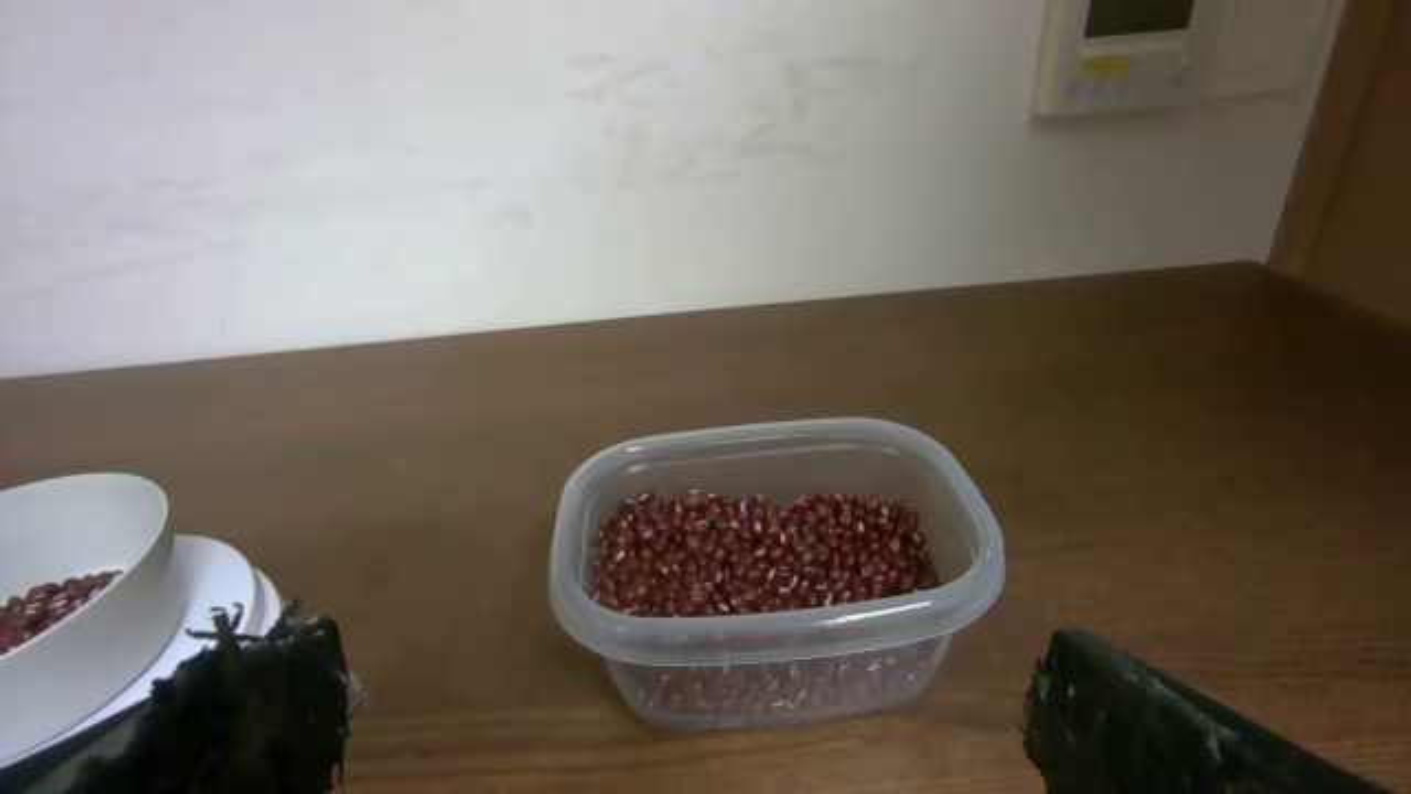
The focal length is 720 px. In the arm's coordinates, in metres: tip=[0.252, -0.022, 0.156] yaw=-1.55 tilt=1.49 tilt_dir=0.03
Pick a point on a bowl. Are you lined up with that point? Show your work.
Bowl: pixel (728, 671)
Spot straight below the gripper: below the picture
Offset right in the picture ≈ -0.001 m
Offset up in the picture ≈ 0.097 m
Picture right, in the arm's axes = (cos(yaw), sin(yaw)) = (cos(-1.55), sin(-1.55)) = (0.021, -1.000)
Picture up, in the arm's axes = (-sin(yaw), cos(yaw)) = (1.000, 0.021)
Move = offset right · picture right + offset up · picture up = -0.001 · (0.021, -1.000) + 0.097 · (1.000, 0.021) = (0.097, 0.003) m
Goal = tip + move = (0.252, -0.022) + (0.097, 0.003) = (0.349, -0.019) m
Length of the move = √(0.097² + 0.003²) = 0.097 m
Lined up (within 0.02 m)? 0.097 ≥ 0.02, so no
